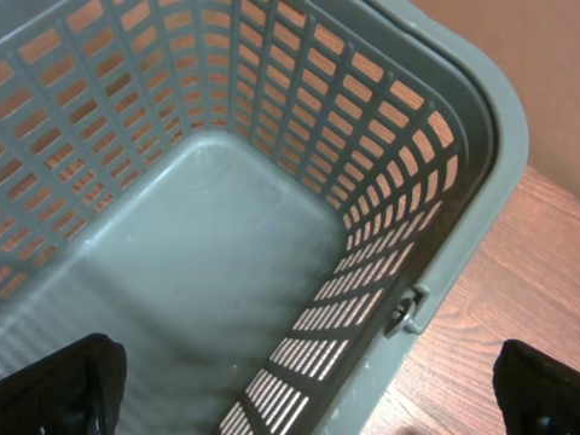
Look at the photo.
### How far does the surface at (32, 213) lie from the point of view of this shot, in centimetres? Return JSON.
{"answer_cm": 34}

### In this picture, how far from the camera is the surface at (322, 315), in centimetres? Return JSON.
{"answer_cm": 33}

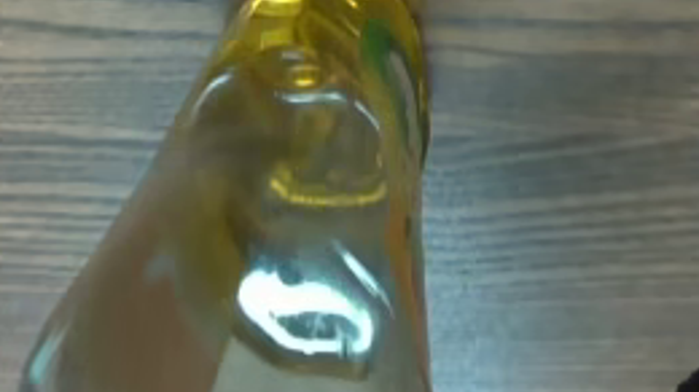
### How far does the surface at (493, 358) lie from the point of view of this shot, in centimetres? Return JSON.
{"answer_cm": 24}

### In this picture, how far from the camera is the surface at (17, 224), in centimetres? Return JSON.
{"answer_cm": 23}

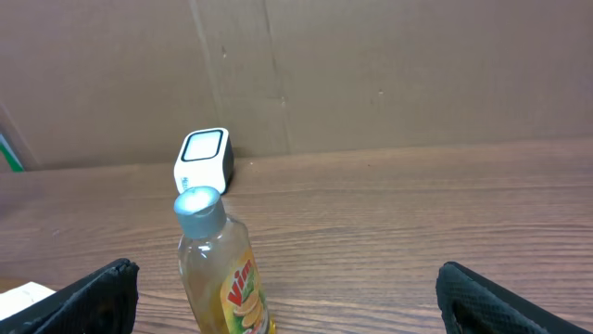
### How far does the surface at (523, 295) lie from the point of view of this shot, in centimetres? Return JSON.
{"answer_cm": 28}

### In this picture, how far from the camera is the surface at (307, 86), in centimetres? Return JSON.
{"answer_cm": 59}

